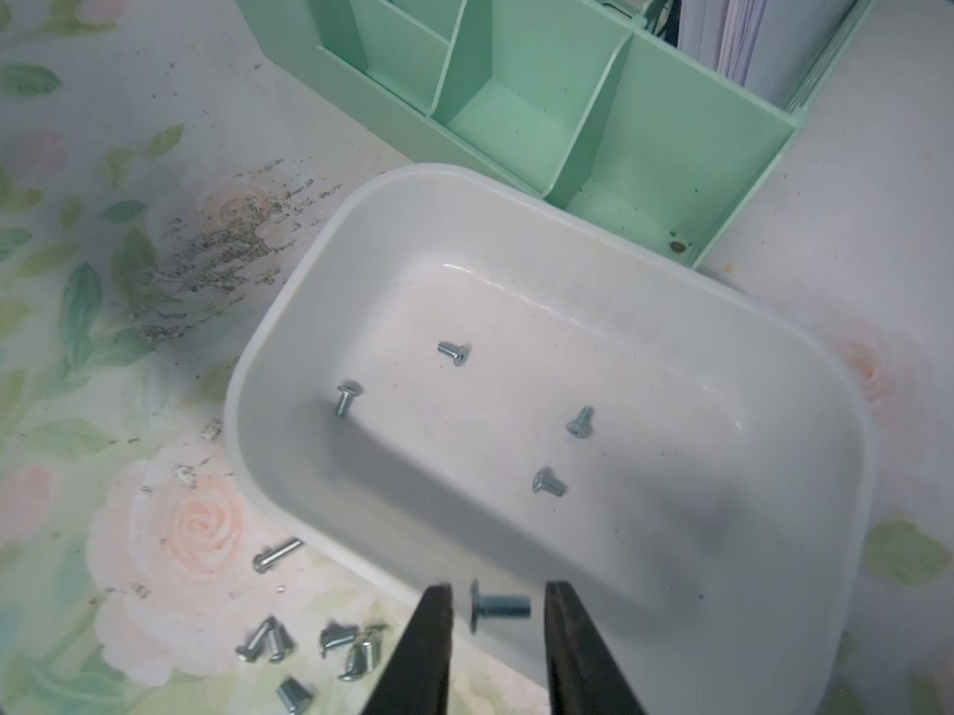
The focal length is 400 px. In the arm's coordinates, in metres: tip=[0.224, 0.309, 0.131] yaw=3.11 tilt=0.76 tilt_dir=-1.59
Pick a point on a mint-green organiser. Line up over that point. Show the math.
Mint-green organiser: at (529, 90)
Spot straight below the gripper: (488, 545)
Error right in the image ≈ 0.022 m
Error up in the image ≈ 0.240 m
Image right, in the arm's axes = (cos(yaw), sin(yaw)) = (cos(3.11), sin(3.11)) = (-1.000, 0.032)
Image up, in the arm's axes = (-sin(yaw), cos(yaw)) = (-0.032, -1.000)
Move = error right × image right + error up × image up = 0.022 × (-1.000, 0.032) + 0.240 × (-0.032, -1.000) = (-0.030, -0.239) m
Goal = tip + move = (0.224, 0.309) + (-0.030, -0.239) = (0.194, 0.070) m
Distance to move = √((-0.030)² + (-0.239)²) = 0.241 m
Already lined up (within 0.02 m)? 0.241 ≥ 0.02, so no
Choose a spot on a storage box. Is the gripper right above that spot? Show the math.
Storage box: at (293, 371)
Spot straight below the gripper: (488, 545)
Error right in the image ≈ -0.095 m
Error up in the image ≈ 0.076 m
Image right, in the arm's axes = (cos(yaw), sin(yaw)) = (cos(3.11), sin(3.11)) = (-1.000, 0.032)
Image up, in the arm's axes = (-sin(yaw), cos(yaw)) = (-0.032, -1.000)
Move = error right × image right + error up × image up = -0.095 × (-1.000, 0.032) + 0.076 × (-0.032, -1.000) = (0.093, -0.079) m
Goal = tip + move = (0.224, 0.309) + (0.093, -0.079) = (0.317, 0.230) m
Distance to move = √(0.093² + (-0.079)²) = 0.122 m
Lined up (within 0.02 m)? 0.122 ≥ 0.02, so no
